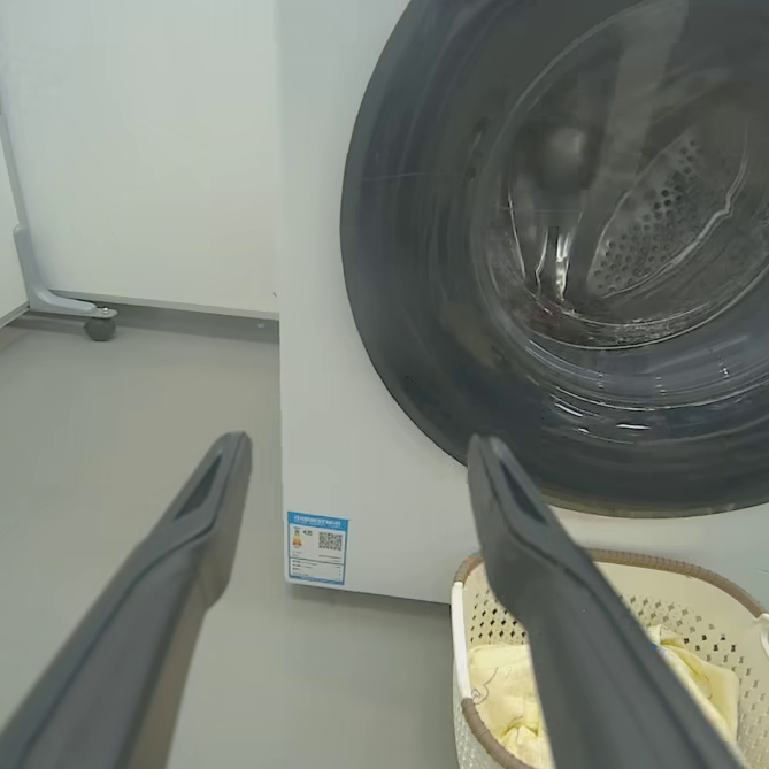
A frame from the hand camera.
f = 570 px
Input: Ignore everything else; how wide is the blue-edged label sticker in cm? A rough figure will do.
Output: 6 cm.
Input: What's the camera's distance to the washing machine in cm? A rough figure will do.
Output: 43 cm.
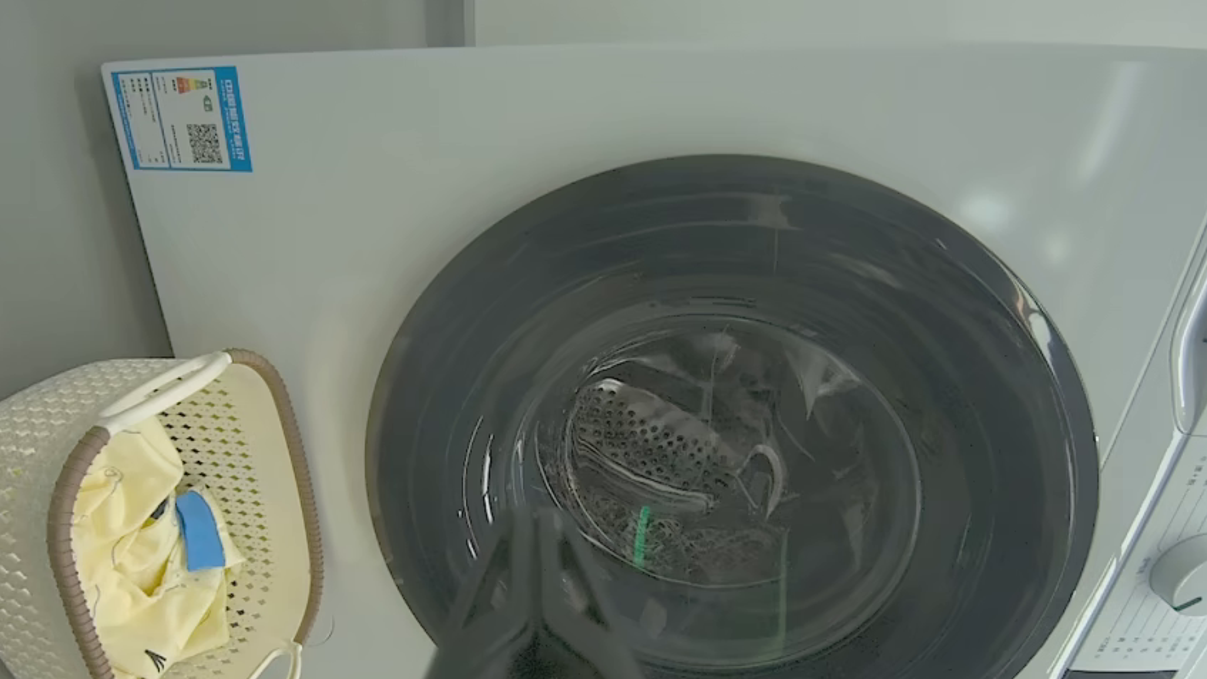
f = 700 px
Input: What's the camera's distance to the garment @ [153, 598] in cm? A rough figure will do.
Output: 53 cm.
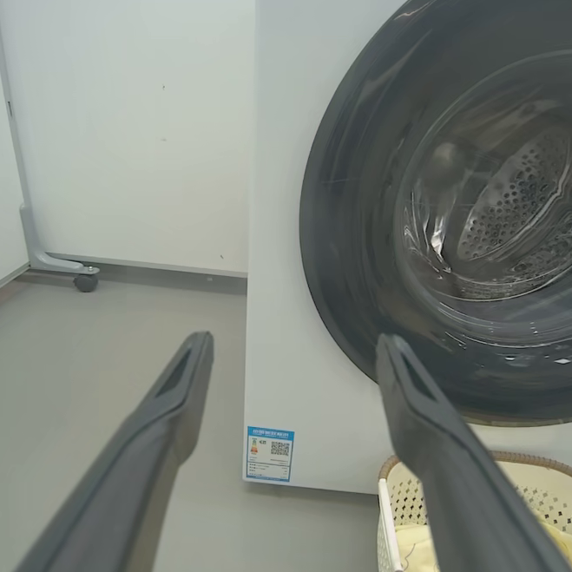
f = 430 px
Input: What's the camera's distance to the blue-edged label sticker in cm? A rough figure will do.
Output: 58 cm.
